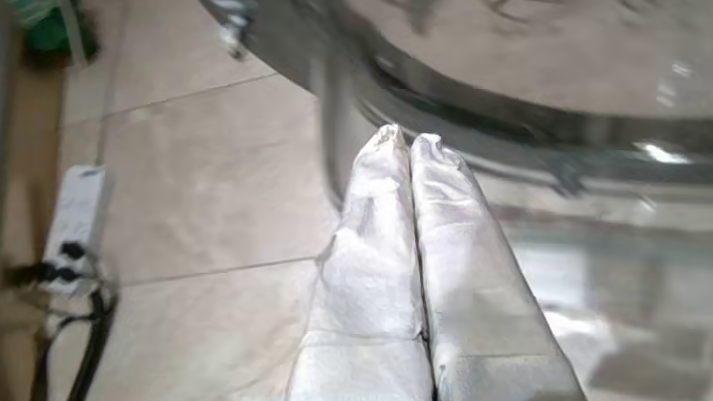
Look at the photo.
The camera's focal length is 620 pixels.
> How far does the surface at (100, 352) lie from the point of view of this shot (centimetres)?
118.0
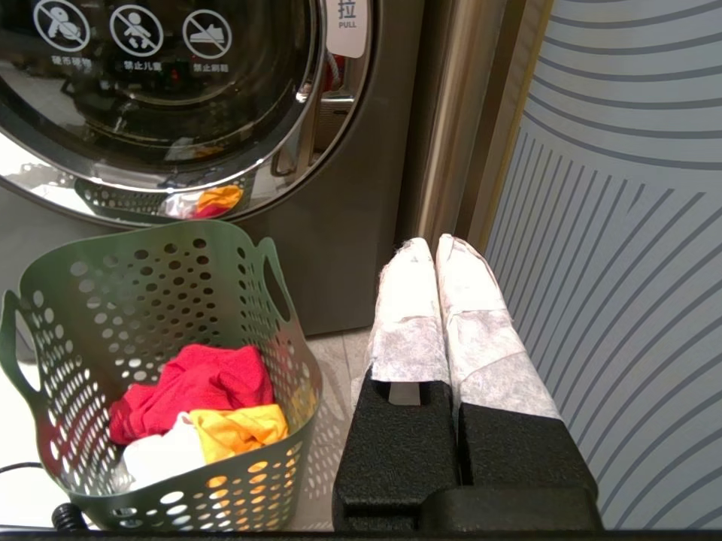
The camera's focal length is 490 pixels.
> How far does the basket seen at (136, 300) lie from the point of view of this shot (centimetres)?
73.7
